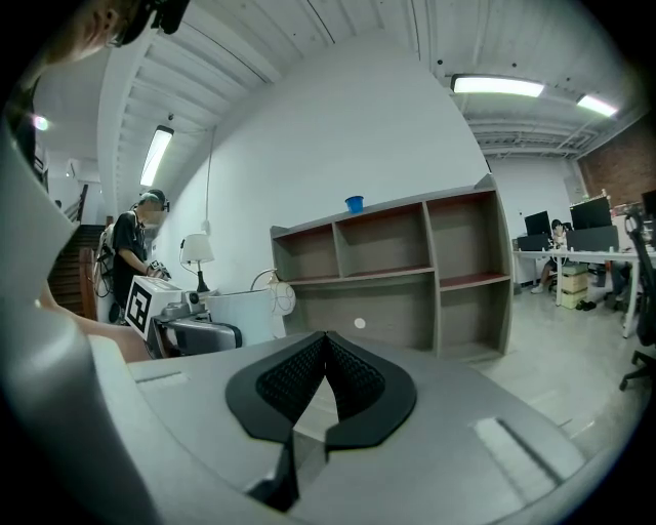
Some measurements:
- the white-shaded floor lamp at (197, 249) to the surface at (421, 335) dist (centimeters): 128.4
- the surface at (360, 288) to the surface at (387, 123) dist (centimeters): 77.6
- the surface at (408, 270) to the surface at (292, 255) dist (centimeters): 54.4
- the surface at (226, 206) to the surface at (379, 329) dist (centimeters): 136.4
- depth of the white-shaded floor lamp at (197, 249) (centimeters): 79.9
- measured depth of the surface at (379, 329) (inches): 24.3
